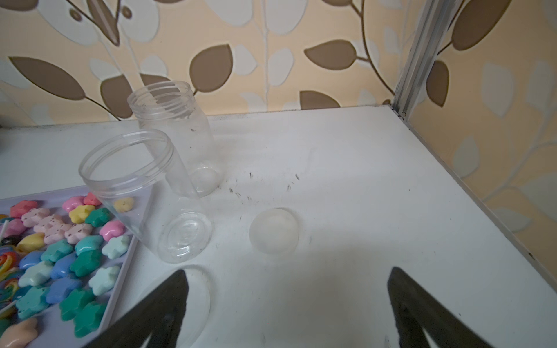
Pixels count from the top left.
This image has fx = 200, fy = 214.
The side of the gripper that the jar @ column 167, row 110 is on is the left.
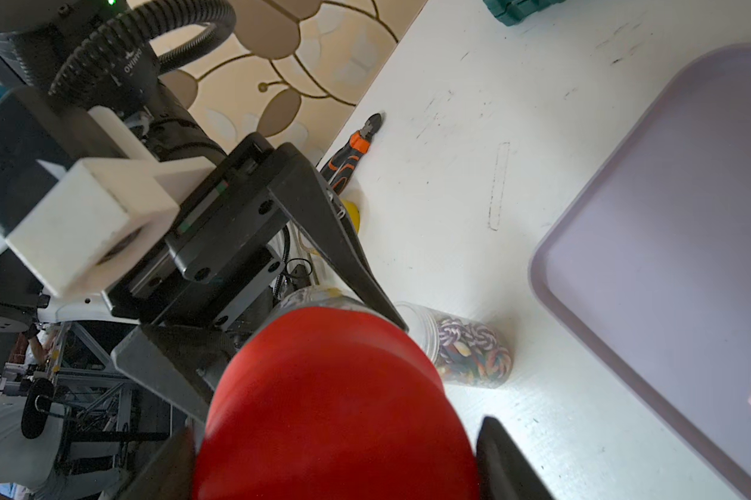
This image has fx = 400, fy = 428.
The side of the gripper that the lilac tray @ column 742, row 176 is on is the right.
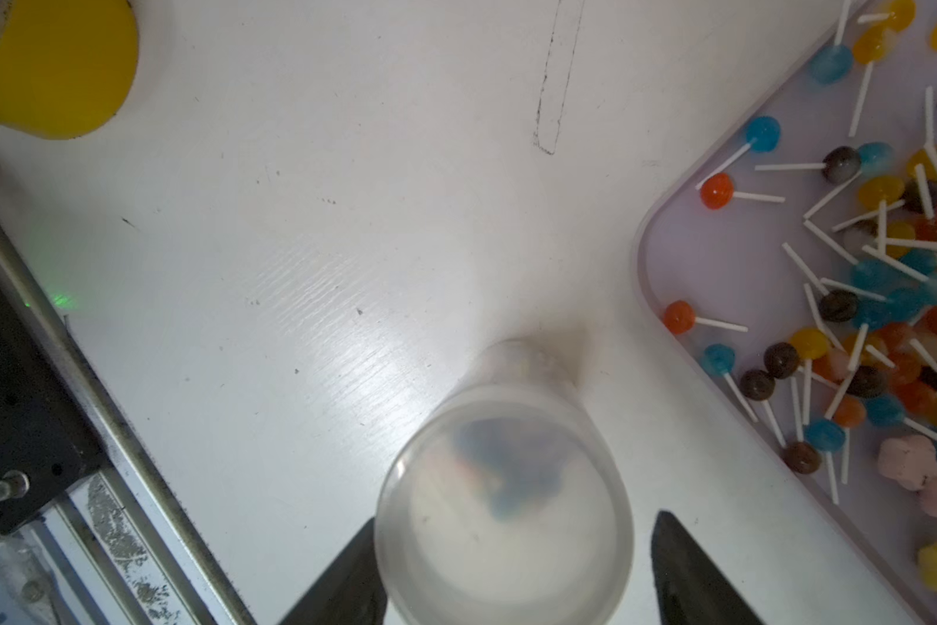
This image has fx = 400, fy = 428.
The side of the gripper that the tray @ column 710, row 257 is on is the right.
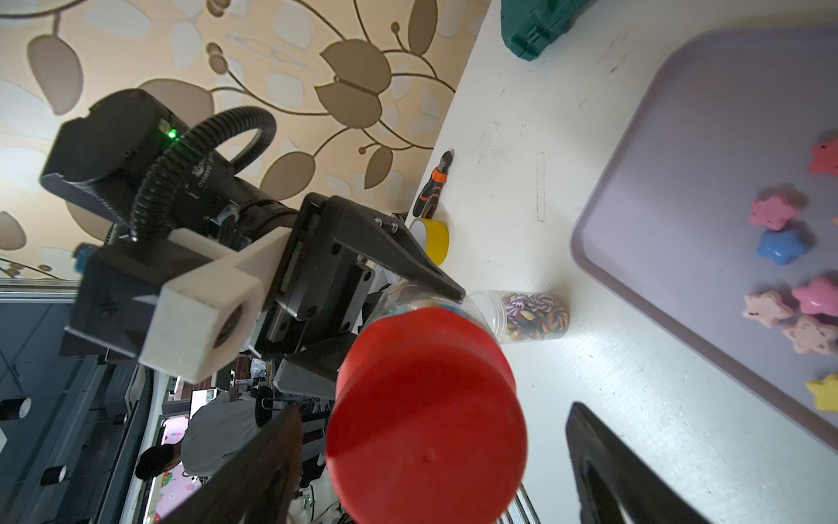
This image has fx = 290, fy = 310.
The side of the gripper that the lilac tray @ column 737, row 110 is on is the right.
